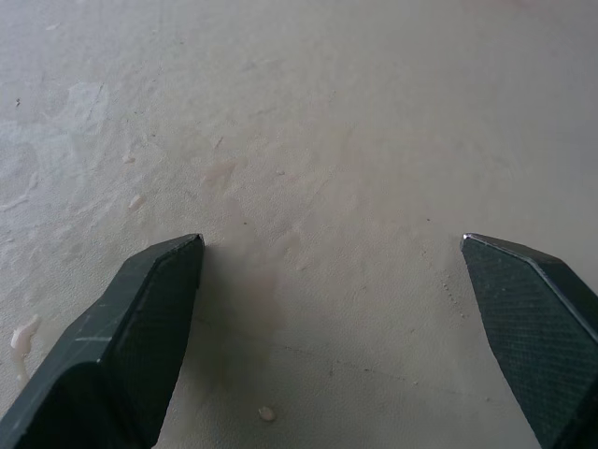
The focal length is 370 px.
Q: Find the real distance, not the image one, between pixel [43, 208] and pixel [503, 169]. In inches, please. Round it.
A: 6 in
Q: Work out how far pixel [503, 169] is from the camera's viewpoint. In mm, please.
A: 128 mm
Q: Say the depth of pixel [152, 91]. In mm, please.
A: 132 mm
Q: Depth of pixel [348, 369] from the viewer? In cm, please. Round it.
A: 9 cm
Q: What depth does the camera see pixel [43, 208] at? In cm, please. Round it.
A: 10 cm
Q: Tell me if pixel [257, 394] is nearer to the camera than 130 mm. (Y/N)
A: Y
